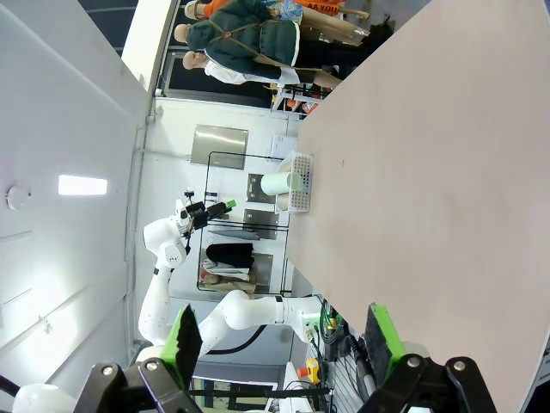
The point at column 305, row 198: more than 0.5 metres from the lens or not?
A) Yes
B) No
A) Yes
Where along the depth axis is the point at column 58, row 355, counting from the camera?
A) 2.04 metres
B) 1.34 metres
A) 2.04 metres
Say the depth of the point at column 253, row 124.
A) 8.83 metres
B) 4.39 metres
B) 4.39 metres
Which one is more distant from the lens: the point at column 504, row 337 or the point at column 279, row 46?
A) the point at column 504, row 337
B) the point at column 279, row 46
B) the point at column 279, row 46
What's the camera's distance to the point at column 464, row 162?
A) 1.53 metres
B) 0.71 metres
C) 3.27 metres
D) 0.33 metres
D) 0.33 metres
Depth reading at the point at column 427, row 152?
A) 0.41 metres
B) 0.76 metres
A) 0.41 metres
